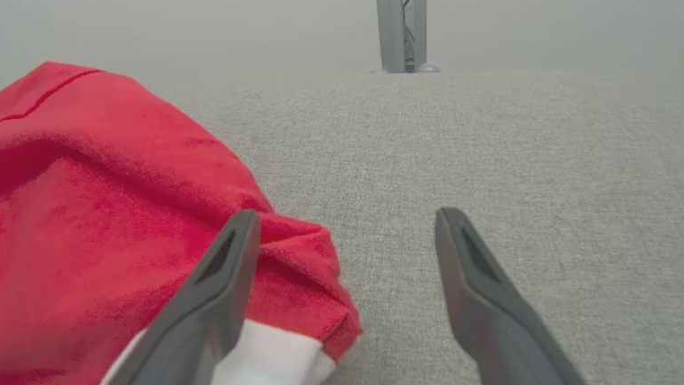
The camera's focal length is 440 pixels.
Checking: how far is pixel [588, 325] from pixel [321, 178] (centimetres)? 14.0 centimetres
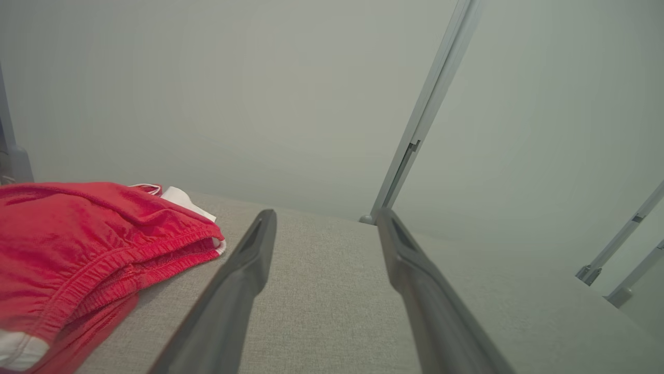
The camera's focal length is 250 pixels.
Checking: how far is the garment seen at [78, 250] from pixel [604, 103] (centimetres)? 117.4 centimetres
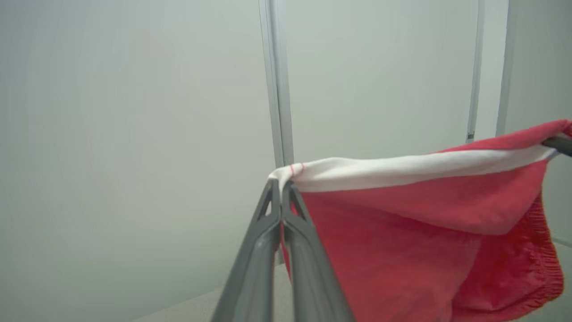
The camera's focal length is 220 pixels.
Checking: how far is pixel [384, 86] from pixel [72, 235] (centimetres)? 104.9 centimetres
